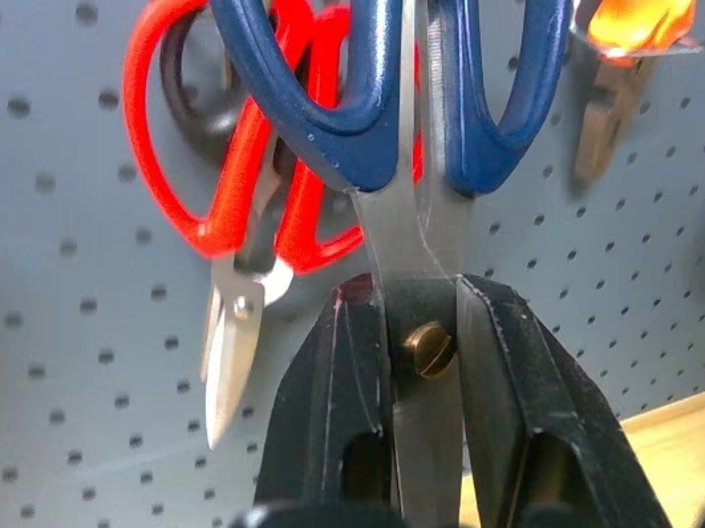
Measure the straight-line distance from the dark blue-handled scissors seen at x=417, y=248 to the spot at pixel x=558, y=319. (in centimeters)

21.5

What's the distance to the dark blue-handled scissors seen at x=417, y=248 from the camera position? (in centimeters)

9.5

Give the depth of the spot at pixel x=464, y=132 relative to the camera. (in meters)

0.093

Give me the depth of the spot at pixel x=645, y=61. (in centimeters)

20.7

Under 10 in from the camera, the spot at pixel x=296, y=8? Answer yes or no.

Yes

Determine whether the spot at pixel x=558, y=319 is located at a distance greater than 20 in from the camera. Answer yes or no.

No

